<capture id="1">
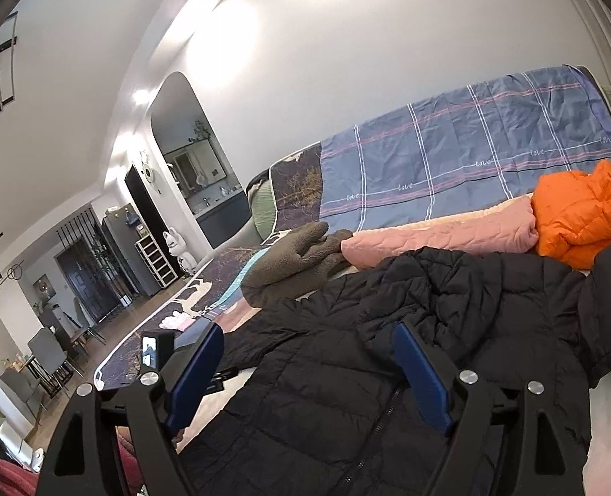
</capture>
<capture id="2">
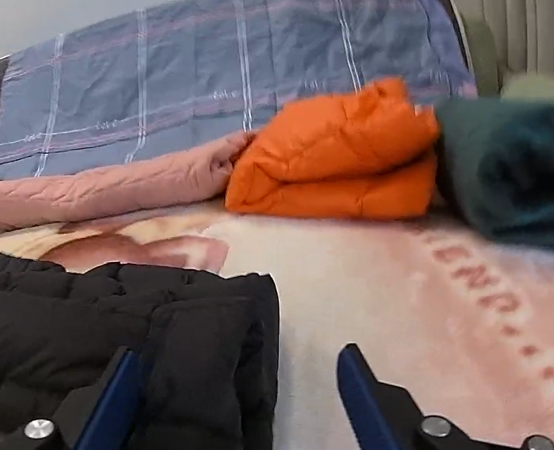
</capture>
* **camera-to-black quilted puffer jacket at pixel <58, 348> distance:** 0.13m
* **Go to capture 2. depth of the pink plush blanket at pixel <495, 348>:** 0.20m
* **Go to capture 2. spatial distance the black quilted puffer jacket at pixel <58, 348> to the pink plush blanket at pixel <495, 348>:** 0.24m
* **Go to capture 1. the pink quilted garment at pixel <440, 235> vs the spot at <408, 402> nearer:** the spot at <408, 402>
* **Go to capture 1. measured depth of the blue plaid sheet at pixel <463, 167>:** 0.87m
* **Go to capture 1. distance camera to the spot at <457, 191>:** 0.86m
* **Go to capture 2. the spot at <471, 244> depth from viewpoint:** 0.30m
